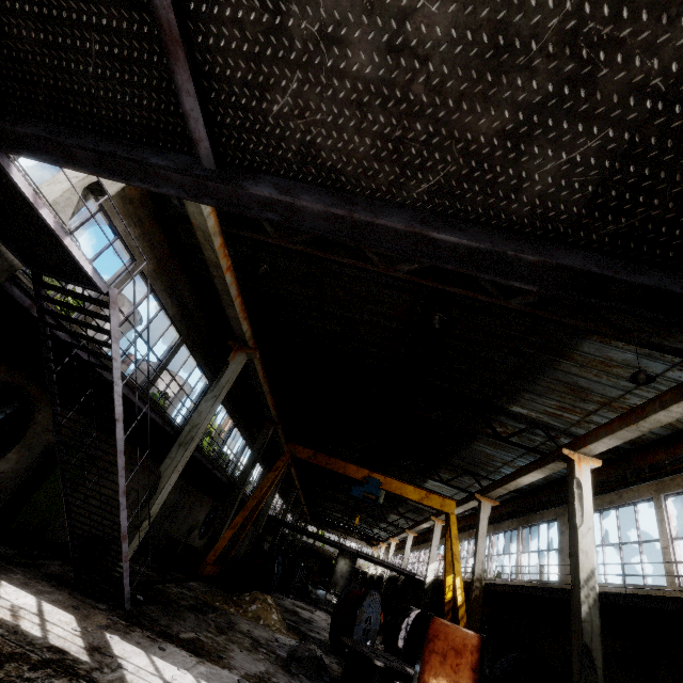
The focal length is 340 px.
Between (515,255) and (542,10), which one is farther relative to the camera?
(515,255)

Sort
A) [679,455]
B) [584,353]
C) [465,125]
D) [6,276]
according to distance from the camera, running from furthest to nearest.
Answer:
1. [679,455]
2. [584,353]
3. [6,276]
4. [465,125]

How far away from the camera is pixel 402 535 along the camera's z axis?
122 feet

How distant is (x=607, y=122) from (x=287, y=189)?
167cm

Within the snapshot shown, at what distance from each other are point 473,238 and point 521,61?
0.80 meters

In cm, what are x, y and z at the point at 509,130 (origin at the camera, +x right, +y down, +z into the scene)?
(81, -101, 164)

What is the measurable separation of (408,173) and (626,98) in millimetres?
970

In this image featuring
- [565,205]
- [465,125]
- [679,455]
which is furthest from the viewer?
[679,455]

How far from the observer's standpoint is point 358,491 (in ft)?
57.6

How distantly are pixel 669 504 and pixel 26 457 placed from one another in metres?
19.2

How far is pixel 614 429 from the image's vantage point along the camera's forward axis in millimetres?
9812

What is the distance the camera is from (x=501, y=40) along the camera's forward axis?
1.40 meters

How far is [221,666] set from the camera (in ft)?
21.3

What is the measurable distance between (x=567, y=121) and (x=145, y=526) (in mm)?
12435

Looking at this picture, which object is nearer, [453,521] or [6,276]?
[6,276]

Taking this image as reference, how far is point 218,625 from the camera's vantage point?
905cm

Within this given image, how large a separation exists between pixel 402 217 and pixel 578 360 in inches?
431

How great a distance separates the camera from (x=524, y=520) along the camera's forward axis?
1917 centimetres

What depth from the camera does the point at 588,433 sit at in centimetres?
1089

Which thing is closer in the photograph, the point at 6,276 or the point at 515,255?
the point at 515,255

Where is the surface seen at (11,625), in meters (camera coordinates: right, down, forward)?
(-4.70, 4.05, 4.86)

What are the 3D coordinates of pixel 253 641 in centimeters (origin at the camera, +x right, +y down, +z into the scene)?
(-230, 786, 893)

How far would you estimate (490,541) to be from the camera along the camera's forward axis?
22.6m
